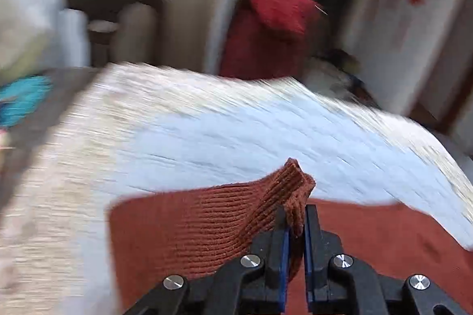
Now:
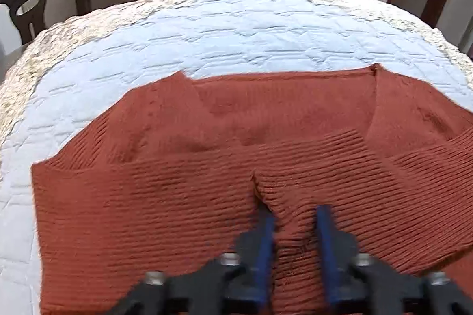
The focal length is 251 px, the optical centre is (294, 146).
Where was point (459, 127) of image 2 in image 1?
[447, 252]
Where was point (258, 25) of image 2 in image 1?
[320, 149]
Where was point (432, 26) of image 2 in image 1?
[452, 124]
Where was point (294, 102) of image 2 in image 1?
[344, 228]
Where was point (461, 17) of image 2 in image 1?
out of view
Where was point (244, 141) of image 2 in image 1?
hidden
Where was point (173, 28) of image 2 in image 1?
[255, 132]
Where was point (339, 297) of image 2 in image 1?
on the gripper
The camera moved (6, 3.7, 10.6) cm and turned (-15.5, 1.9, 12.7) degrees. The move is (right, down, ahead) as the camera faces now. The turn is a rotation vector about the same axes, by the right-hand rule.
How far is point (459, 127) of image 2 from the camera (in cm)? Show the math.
Same point in image 1: (447, 252)
Lens distortion: too large to triangulate
Estimated depth ~ 20.0 cm
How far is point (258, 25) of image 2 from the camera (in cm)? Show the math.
Same point in image 1: (320, 149)
Lens distortion: too large to triangulate
Estimated depth ~ 27.2 cm
